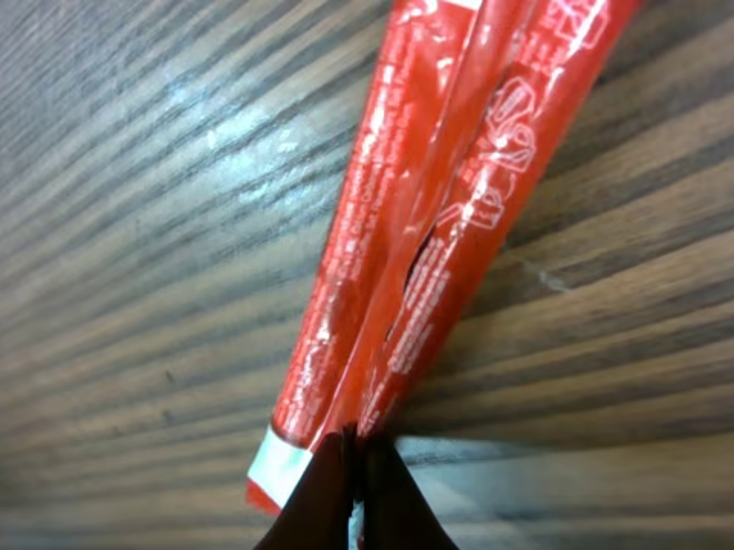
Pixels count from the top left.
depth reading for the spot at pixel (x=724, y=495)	8.2 cm
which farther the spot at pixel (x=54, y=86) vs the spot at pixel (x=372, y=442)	the spot at pixel (x=54, y=86)
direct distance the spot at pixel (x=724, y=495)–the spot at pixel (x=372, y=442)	5.8 cm
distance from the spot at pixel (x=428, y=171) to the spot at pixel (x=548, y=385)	4.5 cm
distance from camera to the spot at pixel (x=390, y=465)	7.7 cm
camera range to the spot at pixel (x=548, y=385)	8.7 cm
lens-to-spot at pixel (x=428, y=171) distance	6.9 cm
